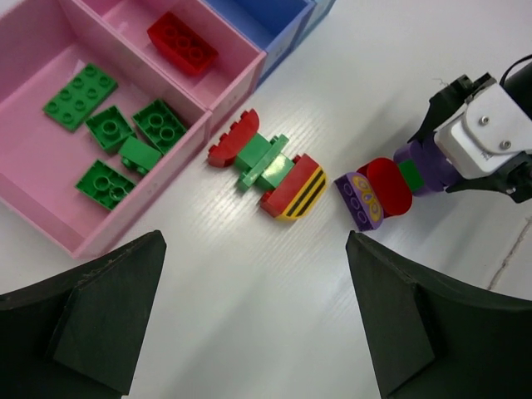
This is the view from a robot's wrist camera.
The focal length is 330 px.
Q1. If the camera image were flipped horizontally, on which side of the small green brick at <91, 86> would the red lego at <181, 46> appear, right or left?
A1. left

Q2. Scanning the image column by column from left to right, which do you reach first, the red lego at <181, 46> or the small green brick at <91, 86>?
A2. the small green brick

